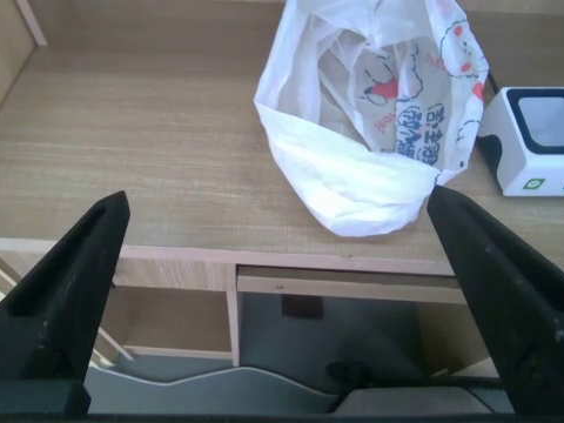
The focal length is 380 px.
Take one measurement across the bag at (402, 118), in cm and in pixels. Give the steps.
Real span: about 22.8 cm
Edges: (260, 118), (481, 118)
Span in the image = 481 - 260 = 221 px
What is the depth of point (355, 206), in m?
0.364
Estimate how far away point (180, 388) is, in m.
0.950
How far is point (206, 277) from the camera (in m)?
0.473
